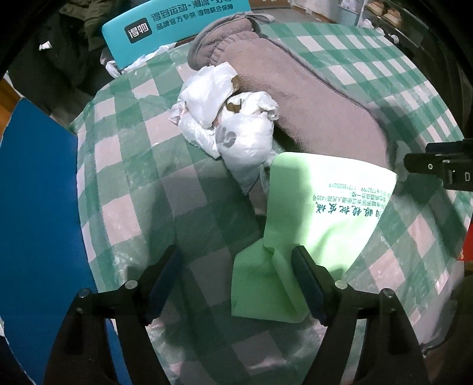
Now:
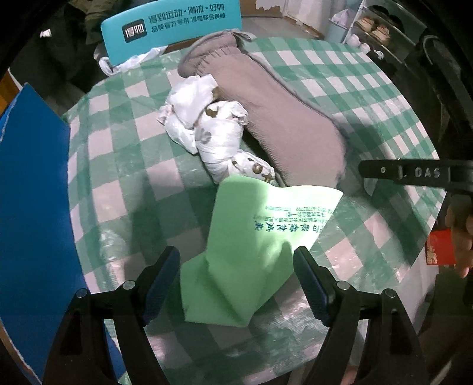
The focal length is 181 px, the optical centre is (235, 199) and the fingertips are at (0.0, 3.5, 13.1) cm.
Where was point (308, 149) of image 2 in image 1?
[349, 145]
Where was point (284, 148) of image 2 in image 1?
[324, 147]
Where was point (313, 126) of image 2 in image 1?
[351, 118]
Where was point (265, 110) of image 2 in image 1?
[297, 100]
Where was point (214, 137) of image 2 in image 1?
[240, 139]
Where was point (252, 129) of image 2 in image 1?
[285, 125]
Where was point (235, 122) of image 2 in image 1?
[264, 117]
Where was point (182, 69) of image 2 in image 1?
[193, 60]
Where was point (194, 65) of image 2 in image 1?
[207, 54]
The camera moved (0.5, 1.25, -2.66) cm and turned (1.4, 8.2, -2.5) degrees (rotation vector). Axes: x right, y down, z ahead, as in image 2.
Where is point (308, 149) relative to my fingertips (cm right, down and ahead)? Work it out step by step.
Match in image 1: (349, 145)
Lens distortion: too large to triangulate
Depth by eye ≈ 14.9 cm
Right of the camera ≈ 6.5 cm
Down from the camera ≈ -4.5 cm
From the fingertips = (right, down, depth) - fingertips = (6.5, -4.5, 14.9) - (0.0, 3.5, 13.1) = (6.5, -8.0, 1.8) cm
Between the fingers? no
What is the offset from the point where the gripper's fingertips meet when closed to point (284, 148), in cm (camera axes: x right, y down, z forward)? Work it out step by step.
Match in image 1: (324, 147)
Lens distortion: too large to triangulate
Depth by eye ≈ 14.5 cm
Right of the camera ≈ 4.1 cm
Down from the camera ≈ -4.3 cm
From the fingertips = (right, down, depth) - fingertips = (4.1, -4.3, 14.5) - (0.0, 3.5, 13.1) = (4.1, -7.8, 1.4) cm
Between the fingers? no
